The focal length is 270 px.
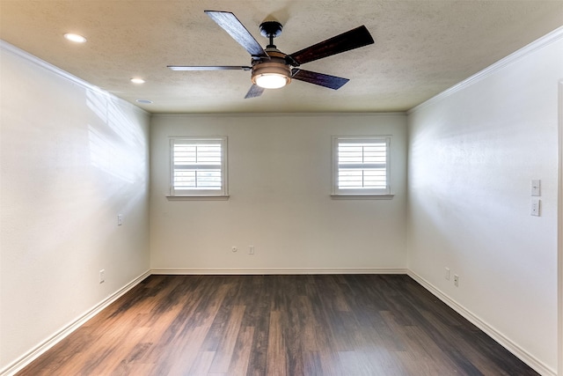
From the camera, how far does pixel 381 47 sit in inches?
83.7

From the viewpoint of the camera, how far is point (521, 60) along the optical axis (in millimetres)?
2223

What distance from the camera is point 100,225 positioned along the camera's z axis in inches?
123

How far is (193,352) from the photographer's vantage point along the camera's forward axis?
233 centimetres

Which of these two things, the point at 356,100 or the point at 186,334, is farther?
the point at 356,100

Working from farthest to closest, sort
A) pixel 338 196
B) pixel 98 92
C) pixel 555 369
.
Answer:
1. pixel 338 196
2. pixel 98 92
3. pixel 555 369

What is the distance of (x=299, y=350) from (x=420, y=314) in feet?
4.88

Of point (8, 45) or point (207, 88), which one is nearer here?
point (8, 45)

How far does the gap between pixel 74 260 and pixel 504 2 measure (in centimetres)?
397

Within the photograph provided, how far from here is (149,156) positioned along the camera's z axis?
427cm

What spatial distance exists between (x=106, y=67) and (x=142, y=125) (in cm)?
166

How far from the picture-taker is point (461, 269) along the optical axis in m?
2.99

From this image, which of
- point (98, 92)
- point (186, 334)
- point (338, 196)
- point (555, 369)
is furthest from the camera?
point (338, 196)

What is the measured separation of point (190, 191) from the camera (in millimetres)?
4273

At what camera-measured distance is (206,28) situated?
1857 mm

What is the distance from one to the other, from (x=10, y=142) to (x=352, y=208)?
3.91 meters

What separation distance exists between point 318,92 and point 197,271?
3.19 metres

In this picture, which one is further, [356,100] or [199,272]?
[199,272]

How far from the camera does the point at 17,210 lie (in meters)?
2.11

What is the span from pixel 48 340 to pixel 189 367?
133 centimetres

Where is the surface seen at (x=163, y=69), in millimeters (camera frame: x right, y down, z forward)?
(-1092, -1096, 2523)

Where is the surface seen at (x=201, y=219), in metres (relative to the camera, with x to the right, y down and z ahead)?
(-1.26, 0.50, 4.29)

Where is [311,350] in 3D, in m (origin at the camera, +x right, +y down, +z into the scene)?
(0.26, 1.39, 2.35)
